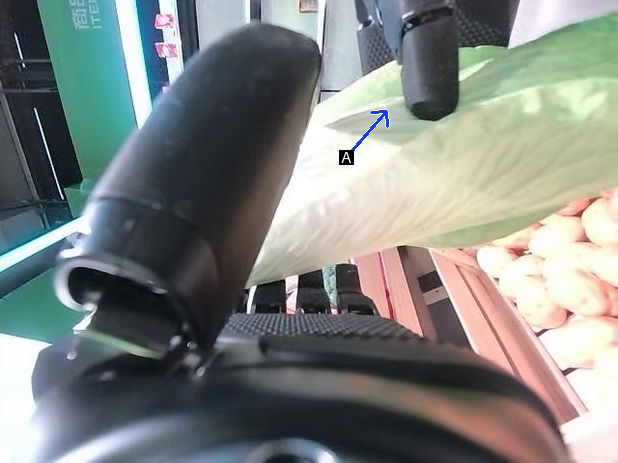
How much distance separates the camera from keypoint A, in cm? about 12.6 cm
